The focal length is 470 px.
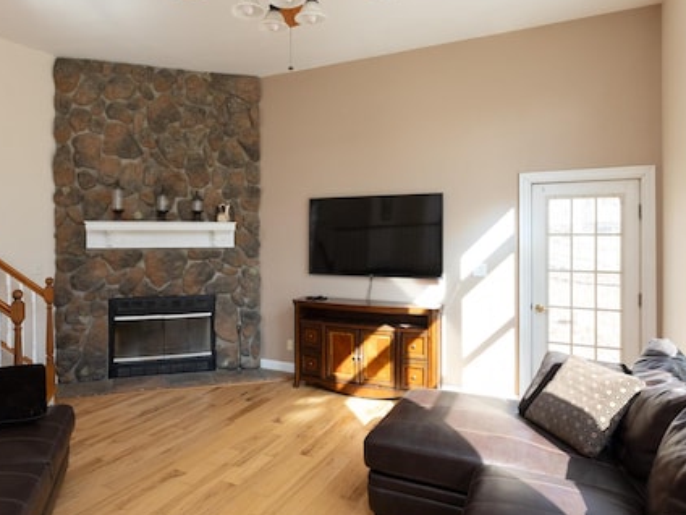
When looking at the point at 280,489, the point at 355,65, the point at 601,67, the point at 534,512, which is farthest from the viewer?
the point at 355,65

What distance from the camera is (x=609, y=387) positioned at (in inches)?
87.0

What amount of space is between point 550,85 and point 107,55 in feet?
13.5

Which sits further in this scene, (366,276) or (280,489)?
(366,276)

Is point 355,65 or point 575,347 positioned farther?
point 355,65

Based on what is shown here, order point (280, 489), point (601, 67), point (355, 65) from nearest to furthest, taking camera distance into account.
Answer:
1. point (280, 489)
2. point (601, 67)
3. point (355, 65)

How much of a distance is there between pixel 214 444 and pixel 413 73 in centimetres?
358

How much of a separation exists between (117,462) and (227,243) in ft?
8.18

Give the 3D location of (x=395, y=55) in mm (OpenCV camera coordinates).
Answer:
(507, -1952, 4446)

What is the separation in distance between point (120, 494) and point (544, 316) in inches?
130

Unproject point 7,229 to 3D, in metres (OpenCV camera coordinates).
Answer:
(-3.08, -0.27, 4.26)

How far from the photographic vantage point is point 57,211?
15.1ft

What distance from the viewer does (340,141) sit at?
4761 millimetres

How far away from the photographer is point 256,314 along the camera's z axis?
5209mm

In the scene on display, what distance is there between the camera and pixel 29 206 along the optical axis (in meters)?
4.41

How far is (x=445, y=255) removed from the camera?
4.31 metres

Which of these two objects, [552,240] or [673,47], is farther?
[552,240]

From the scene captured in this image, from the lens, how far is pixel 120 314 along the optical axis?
481 centimetres

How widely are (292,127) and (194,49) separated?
3.98 ft

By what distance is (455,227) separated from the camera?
167 inches

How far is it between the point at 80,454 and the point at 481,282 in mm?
3305

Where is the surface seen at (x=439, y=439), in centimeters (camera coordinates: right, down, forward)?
(46, 86, 229)

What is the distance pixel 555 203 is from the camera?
391 centimetres
